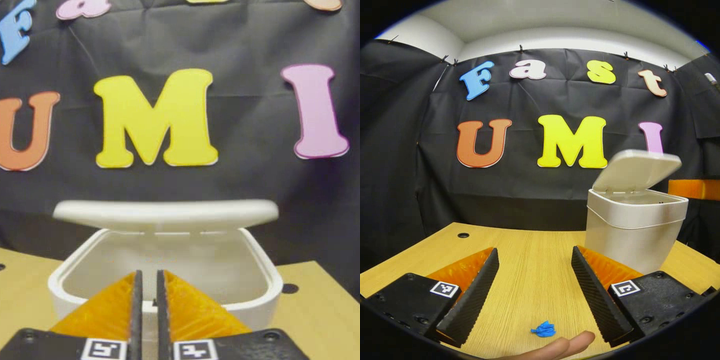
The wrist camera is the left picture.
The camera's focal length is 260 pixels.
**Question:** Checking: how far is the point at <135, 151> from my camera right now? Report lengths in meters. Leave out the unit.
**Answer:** 0.679

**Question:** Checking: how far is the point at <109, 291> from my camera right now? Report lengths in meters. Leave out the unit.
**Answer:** 0.121

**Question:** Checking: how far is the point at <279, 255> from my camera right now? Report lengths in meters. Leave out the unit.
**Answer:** 0.663

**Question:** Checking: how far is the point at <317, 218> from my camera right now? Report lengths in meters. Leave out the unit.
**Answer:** 0.633

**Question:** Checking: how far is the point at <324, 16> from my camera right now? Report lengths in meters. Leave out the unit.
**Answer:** 0.541

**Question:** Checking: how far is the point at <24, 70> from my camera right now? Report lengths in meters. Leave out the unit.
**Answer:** 0.696

